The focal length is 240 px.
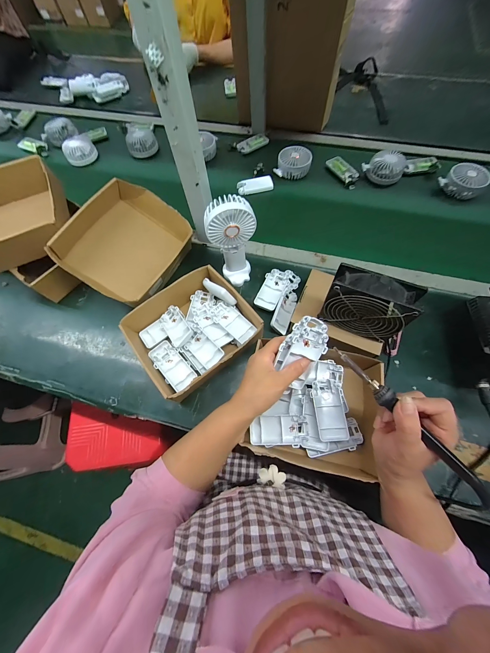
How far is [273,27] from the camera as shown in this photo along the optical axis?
0.572 metres

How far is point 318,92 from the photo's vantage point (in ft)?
2.129

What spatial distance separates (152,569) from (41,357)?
0.482m

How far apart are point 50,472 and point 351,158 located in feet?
5.391

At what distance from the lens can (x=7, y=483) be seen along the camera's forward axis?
39.61 inches

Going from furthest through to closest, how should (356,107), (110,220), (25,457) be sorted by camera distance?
1. (25,457)
2. (356,107)
3. (110,220)

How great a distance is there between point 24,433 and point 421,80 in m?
1.953

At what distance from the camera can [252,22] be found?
562 mm

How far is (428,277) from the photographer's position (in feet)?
1.705

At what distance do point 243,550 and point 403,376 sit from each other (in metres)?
0.381

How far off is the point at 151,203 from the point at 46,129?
1.901ft

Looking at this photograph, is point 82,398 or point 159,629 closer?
point 159,629

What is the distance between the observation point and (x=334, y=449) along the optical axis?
1.291ft

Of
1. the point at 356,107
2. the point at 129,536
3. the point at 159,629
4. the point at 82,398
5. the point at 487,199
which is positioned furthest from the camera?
the point at 356,107

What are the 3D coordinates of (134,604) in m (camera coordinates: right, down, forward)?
(-0.077, 0.194, 0.168)

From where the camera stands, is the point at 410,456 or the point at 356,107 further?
the point at 356,107

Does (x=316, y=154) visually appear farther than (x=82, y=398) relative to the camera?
Yes

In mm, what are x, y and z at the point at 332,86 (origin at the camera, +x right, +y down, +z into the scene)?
(235, -649, 652)

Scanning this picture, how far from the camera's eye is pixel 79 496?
1.051 m

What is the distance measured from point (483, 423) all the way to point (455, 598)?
0.271 metres

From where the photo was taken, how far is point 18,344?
52.1 centimetres

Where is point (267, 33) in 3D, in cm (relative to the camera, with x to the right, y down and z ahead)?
(5.5, -70.8, 58.4)

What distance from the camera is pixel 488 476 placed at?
1.230 feet
